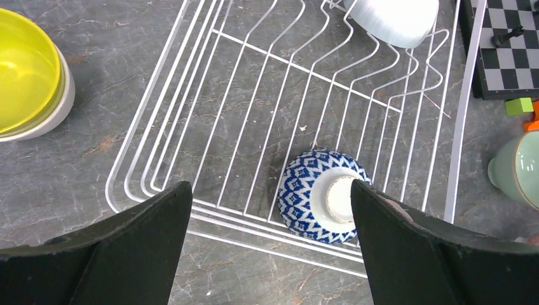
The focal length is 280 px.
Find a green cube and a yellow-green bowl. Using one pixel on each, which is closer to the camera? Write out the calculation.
Green cube: at (519, 106), depth ≈ 45.2 cm
Yellow-green bowl: at (30, 66), depth ≈ 26.6 cm
Depths: 26.6 < 45.2
Answer: yellow-green bowl
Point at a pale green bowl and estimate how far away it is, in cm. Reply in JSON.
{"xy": [513, 166], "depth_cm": 37.6}
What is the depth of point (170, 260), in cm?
11.8
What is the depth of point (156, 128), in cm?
31.3
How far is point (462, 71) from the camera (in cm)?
45.5
